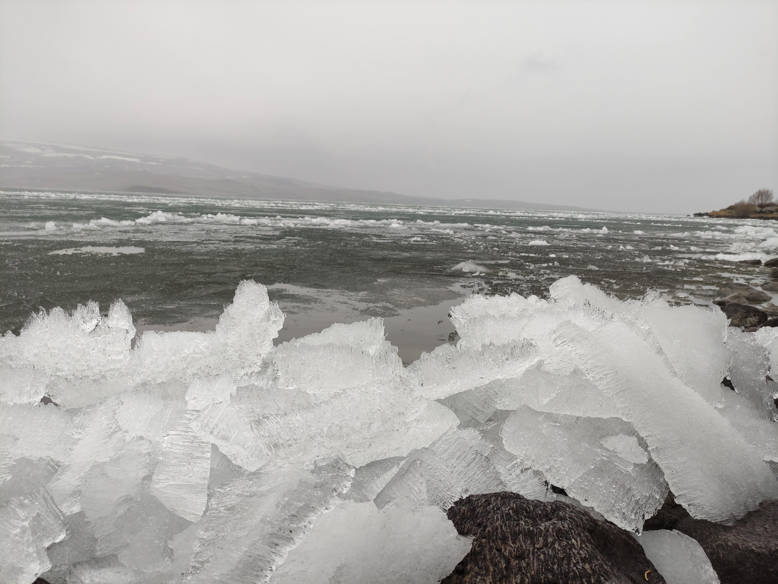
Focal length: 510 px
What's the distance to the dark rock located at 744,291 from the camera position?
a) 11.16m
b) 19.26m
c) 3.74m
d) 6.46m
c
Could you estimate how far the broken ice sheet located at 328,428 is from the camera?
a) 0.95m
b) 0.23m
c) 0.37m
d) 0.59m
a
Need the broken ice sheet located at 328,428's length.
a) 0.96m
b) 0.24m
c) 0.48m
c
